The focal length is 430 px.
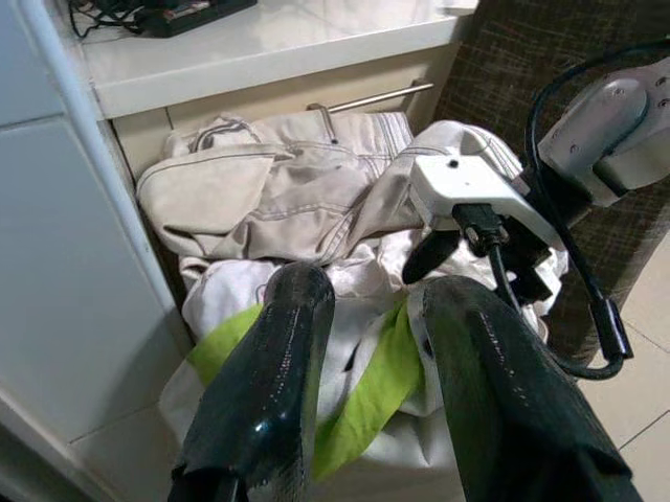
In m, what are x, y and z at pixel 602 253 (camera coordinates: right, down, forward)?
(0.314, 0.004, 0.505)

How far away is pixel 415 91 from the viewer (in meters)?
0.669

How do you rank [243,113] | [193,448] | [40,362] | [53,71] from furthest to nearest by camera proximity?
1. [243,113]
2. [40,362]
3. [53,71]
4. [193,448]

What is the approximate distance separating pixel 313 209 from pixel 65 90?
22.3 centimetres

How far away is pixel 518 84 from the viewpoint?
57.1 cm

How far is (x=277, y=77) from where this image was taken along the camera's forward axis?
0.492m

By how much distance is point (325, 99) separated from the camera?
1.946 ft

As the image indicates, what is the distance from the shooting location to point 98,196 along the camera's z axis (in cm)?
24.7

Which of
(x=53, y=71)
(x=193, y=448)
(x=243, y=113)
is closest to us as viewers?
(x=193, y=448)

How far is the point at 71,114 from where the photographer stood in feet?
0.719

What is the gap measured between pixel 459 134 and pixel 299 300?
351 millimetres

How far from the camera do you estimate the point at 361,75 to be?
1.972 feet

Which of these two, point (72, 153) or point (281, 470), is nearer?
point (281, 470)

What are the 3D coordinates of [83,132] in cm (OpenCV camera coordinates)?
(-13.7, -6.3, 22.7)

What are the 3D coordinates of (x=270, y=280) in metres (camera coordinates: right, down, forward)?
(-0.015, 0.007, 0.096)

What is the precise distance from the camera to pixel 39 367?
0.296 m

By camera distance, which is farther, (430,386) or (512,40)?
(512,40)

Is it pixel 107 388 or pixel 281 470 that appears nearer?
pixel 281 470

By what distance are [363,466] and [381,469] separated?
0.039 ft

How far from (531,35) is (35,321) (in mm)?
610

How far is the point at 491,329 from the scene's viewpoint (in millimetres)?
72

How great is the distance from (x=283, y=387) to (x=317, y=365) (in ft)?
0.061

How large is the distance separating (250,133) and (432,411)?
36.7cm
